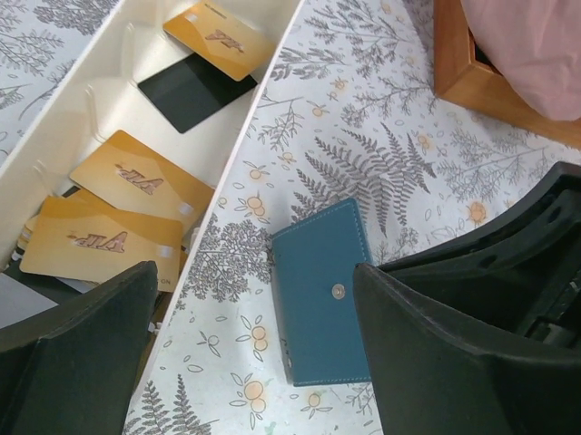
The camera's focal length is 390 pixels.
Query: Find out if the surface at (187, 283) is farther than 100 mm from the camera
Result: yep
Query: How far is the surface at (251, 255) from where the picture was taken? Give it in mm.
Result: Along the camera's viewing axis, the surface at (251, 255) is 283 mm out.
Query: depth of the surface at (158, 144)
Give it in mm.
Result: Looking through the camera, the surface at (158, 144) is about 284 mm away.
